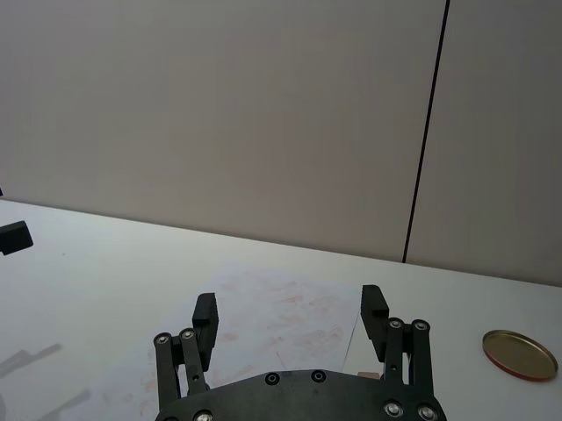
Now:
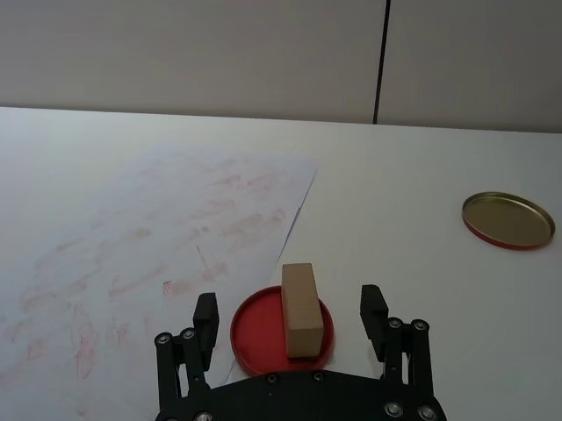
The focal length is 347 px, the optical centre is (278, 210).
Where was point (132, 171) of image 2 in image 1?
[214, 283]
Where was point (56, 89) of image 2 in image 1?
[149, 208]
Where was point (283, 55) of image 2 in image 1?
[336, 206]
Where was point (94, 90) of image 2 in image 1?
[180, 212]
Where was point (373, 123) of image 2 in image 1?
[403, 262]
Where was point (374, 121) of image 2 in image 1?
[403, 260]
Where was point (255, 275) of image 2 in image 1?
hidden
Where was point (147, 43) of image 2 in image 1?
[233, 186]
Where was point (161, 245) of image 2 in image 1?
[247, 348]
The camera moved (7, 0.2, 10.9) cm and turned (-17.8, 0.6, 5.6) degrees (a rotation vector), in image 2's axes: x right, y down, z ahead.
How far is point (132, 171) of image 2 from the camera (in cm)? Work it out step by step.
Same point in image 1: (214, 283)
Lens distortion: small
Without the rotation = (214, 283) rotated by (17.8, -0.6, -5.6) degrees = (214, 180)
Disparity in x = 214 - 132 = 82 px
Pixels from centre = 214 - 278 = -64 px
Depth = (focal length · move right - pixels from centre · move ahead) / disparity = (347 · 7 - (-64) · 10.9) / 82 = (2429 - (-697.6)) / 82 = 3126.6 / 82 = 38.1 cm
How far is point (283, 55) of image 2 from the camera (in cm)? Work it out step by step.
Same point in image 1: (336, 206)
Lens distortion: small
Without the rotation = (336, 206) rotated by (17.8, -0.6, -5.6) degrees = (329, 88)
Disparity in x = 329 - 283 = 46 px
Pixels from centre = 329 - 278 = 51 px
Depth = (focal length · move right - pixels from centre · move ahead) / disparity = (347 · 7 - 51 · 10.9) / 46 = (2429 - 555.9) / 46 = 1873.1 / 46 = 40.7 cm
